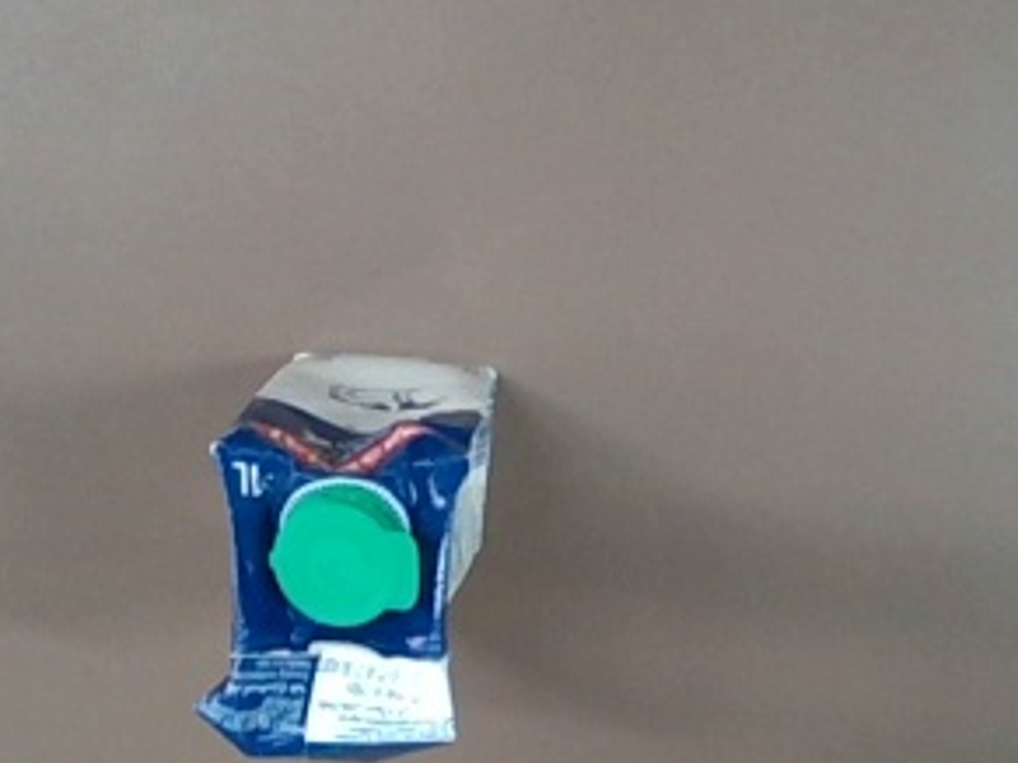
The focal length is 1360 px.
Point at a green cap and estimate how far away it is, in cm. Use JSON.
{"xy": [341, 558], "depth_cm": 30.1}
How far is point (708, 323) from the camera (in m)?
0.497
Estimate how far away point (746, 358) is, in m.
0.498
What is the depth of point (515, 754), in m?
0.523
